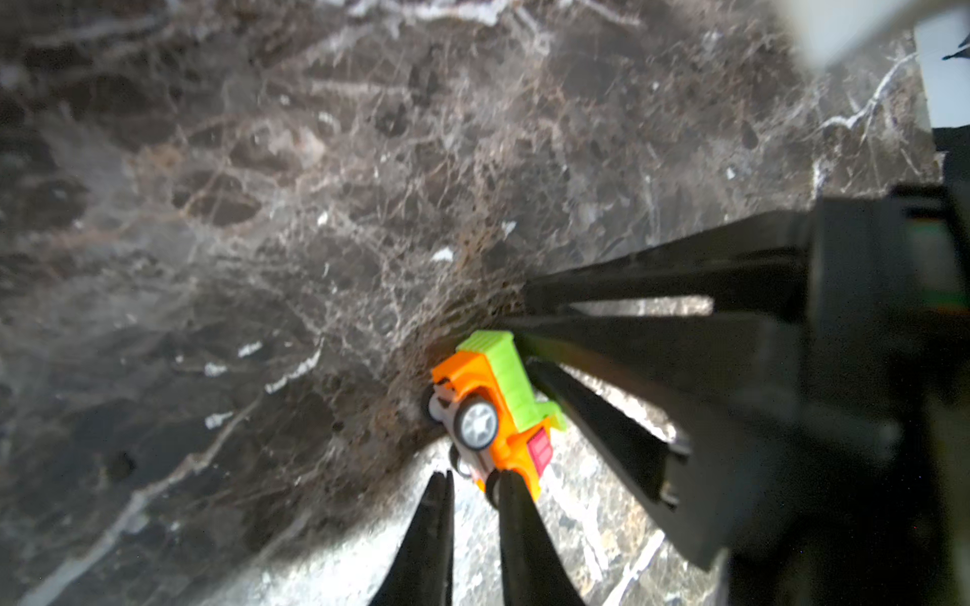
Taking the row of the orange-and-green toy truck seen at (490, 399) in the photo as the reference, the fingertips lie below it.
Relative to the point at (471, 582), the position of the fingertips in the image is higher.
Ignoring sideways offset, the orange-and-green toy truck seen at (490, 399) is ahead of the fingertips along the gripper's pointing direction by 0.014 m.
